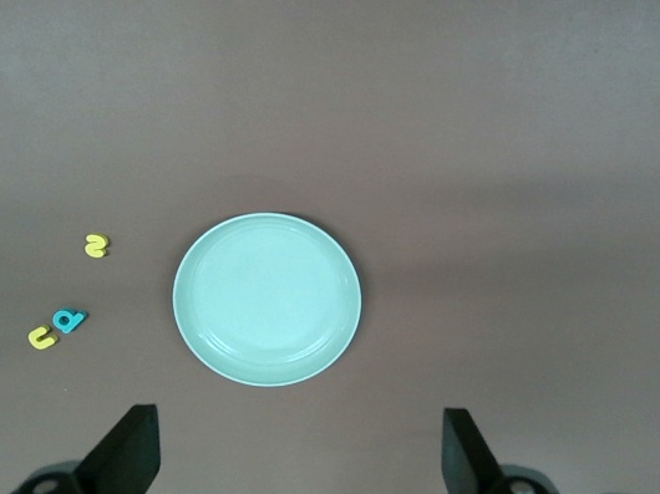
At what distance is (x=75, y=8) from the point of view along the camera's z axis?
0.448 m

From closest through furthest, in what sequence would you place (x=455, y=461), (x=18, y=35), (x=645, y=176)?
1. (x=455, y=461)
2. (x=18, y=35)
3. (x=645, y=176)

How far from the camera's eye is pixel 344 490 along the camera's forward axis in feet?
2.019

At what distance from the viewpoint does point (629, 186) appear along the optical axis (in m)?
0.512

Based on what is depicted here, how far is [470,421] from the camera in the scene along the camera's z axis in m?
0.136

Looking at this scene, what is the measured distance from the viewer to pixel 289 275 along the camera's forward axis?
1.726 ft

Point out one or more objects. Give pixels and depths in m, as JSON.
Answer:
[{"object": "green plate", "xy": [265, 299], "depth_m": 0.533}]

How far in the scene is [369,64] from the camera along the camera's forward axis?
470 millimetres

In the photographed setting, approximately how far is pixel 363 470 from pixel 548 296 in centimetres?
31.4

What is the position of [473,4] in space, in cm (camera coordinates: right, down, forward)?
(13.9, -23.4, 45.7)

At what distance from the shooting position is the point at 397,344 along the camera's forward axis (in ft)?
1.830

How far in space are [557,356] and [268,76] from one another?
456 mm

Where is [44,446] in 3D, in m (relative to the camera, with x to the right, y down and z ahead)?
(-0.344, 0.240, 0.581)

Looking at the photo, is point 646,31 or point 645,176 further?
point 645,176

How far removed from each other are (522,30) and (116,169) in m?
0.429

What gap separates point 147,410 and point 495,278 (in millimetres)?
461

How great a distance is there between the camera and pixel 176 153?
1.603 ft

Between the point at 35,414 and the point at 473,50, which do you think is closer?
the point at 473,50
